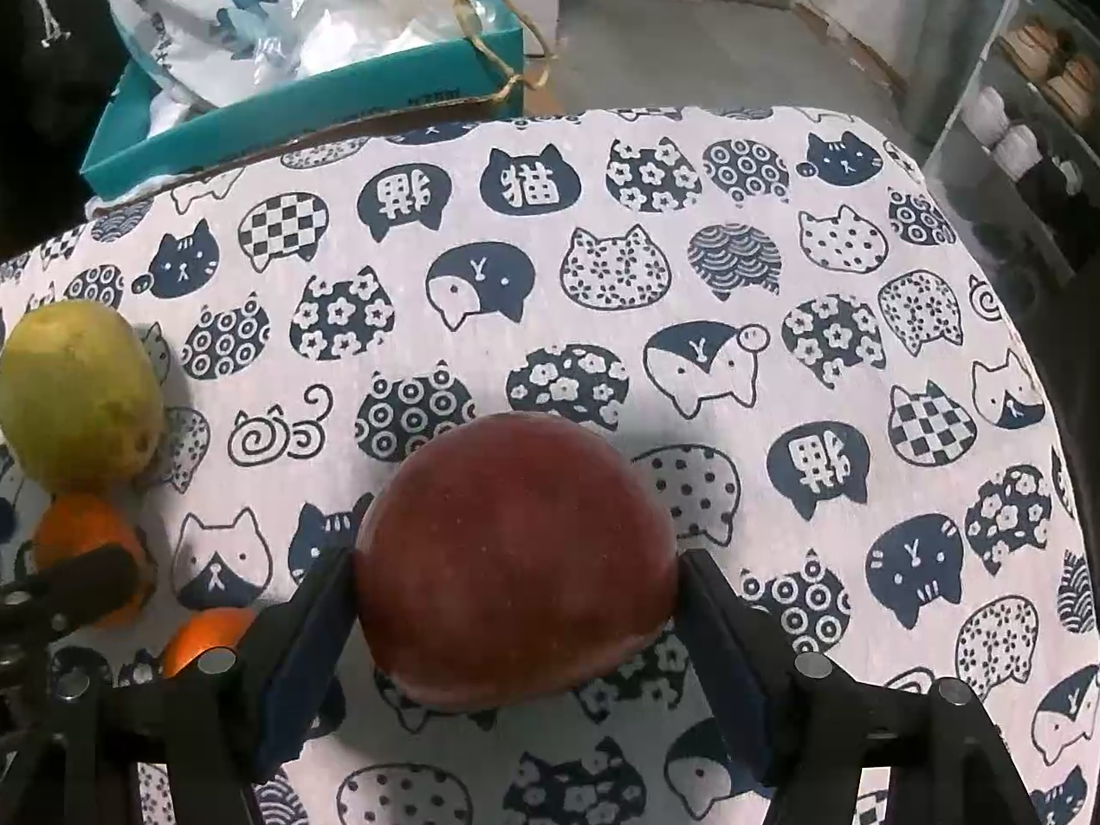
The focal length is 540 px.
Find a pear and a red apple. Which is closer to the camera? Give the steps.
Pear: at (77, 393), depth ≈ 12.9 cm
Red apple: at (515, 557), depth ≈ 9.1 cm
Comparison: 9.1 < 12.9
Answer: red apple
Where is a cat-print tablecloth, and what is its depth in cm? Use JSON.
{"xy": [710, 276], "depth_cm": 19.2}
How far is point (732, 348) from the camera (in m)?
0.18
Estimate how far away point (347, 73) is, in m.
0.29
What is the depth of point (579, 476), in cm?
10.0
